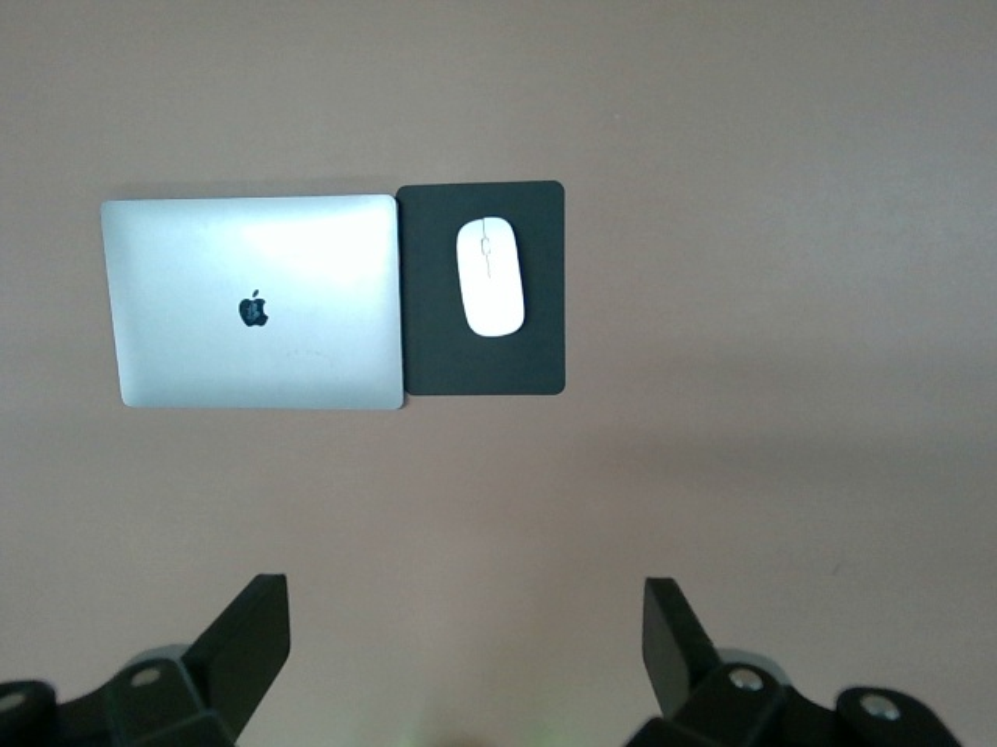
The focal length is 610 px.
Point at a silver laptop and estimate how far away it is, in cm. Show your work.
Position in the image: (254, 302)
Endpoints: (111, 307), (399, 301)
Size in pixels = sqrt((399 - 111)^2 + (307 - 301)^2) = 288 px
True size ≈ 30.4 cm
Depth = focal length * true size / size in pixels = 610 * 30.4 / 288 = 64.4 cm
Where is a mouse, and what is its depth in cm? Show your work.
Position in the image: (486, 240)
Endpoints: (482, 219), (497, 336)
Size in pixels = sqrt((497 - 482)^2 + (336 - 219)^2) = 118 px
True size ≈ 11.2 cm
Depth = focal length * true size / size in pixels = 610 * 11.2 / 118 = 57.9 cm
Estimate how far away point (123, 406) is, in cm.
64.3
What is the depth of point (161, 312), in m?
0.62
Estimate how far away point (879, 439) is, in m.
0.60
